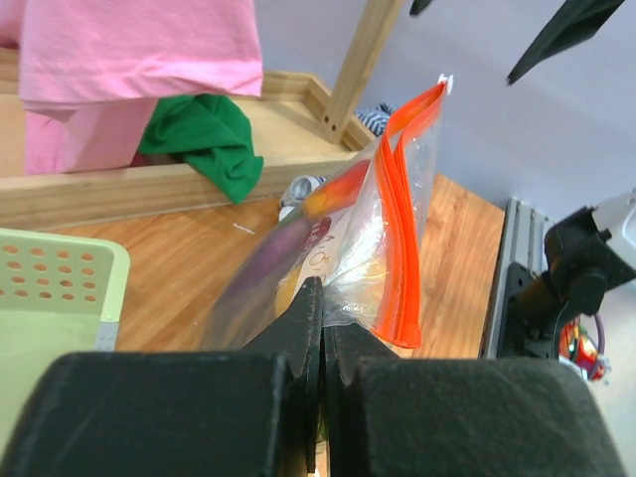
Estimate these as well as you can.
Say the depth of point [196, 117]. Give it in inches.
16.2in
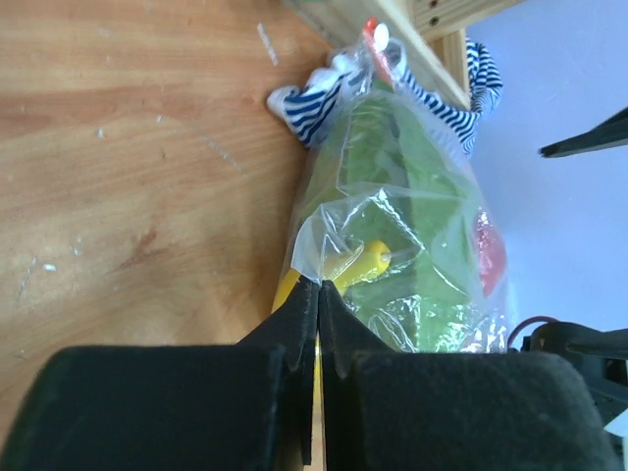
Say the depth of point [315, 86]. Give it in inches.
8.8in
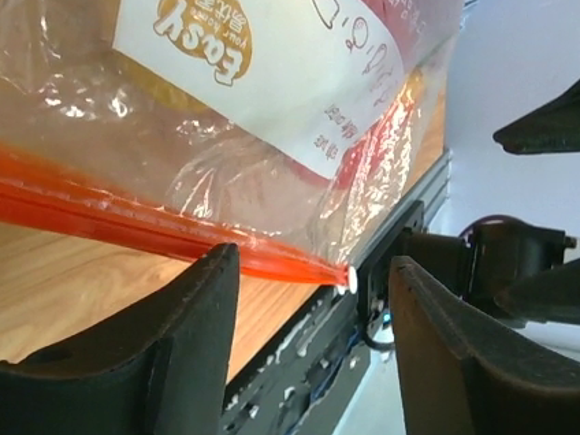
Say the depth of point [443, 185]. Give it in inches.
29.7in
